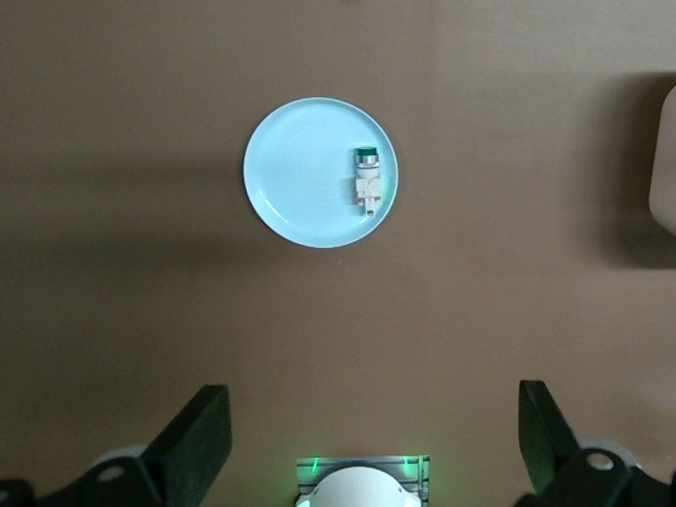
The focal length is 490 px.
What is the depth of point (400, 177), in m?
0.61
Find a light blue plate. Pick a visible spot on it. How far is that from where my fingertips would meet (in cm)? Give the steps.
Where the fingertips would meet: pixel (377, 393), depth ≈ 16.4 cm
Light blue plate: pixel (300, 149), depth ≈ 59.4 cm
Forward = object depth - fingertip depth = 59.4 - 16.4 = 43.0 cm
Right of the fingertips ≈ -12.0 cm
Down from the fingertips ≈ -13.3 cm
Straight-line distance = √(forward² + right² + down²) = √(43.0² + (-12.0)² + (-13.3)²) = 46.6 cm
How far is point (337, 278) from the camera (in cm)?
64.4
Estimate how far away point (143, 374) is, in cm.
67.0
